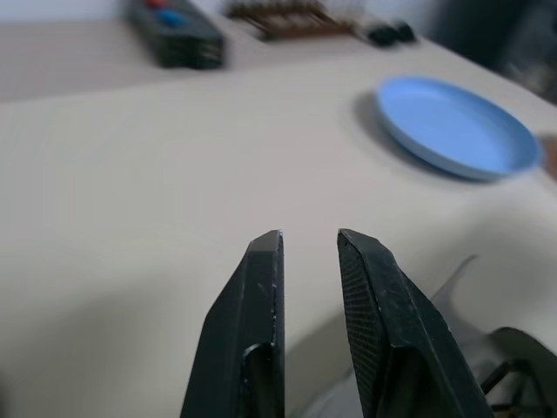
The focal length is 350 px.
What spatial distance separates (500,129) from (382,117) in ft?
0.567

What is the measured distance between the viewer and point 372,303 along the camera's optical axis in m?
0.066

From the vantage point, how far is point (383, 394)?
0.064m

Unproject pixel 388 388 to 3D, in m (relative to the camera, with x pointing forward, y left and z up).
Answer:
(0.063, -0.020, -0.033)

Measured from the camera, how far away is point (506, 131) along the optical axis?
0.423 metres

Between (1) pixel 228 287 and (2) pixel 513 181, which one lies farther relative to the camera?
(2) pixel 513 181

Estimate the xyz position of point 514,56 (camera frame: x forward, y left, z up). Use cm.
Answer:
(96.1, -66.8, 44.0)

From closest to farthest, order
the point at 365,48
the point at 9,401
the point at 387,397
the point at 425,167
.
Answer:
the point at 387,397, the point at 9,401, the point at 425,167, the point at 365,48

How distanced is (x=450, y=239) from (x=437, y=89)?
279 millimetres

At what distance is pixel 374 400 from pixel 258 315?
2.9cm

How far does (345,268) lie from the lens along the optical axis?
0.291 feet

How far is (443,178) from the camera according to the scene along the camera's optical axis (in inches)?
13.49

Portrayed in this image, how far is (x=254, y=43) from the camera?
51.7 centimetres

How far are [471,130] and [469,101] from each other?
0.196 ft

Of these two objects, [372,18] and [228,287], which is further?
[372,18]

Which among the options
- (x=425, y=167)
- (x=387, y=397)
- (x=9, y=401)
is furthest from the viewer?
(x=425, y=167)

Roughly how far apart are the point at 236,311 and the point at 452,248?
0.822 ft

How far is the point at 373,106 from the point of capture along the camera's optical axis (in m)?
0.427

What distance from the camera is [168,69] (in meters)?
0.412

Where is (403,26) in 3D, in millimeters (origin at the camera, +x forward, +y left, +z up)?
(653, -239, 355)

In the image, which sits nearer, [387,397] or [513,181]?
[387,397]

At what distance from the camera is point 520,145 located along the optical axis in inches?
15.61

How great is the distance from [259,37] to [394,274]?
0.539 meters
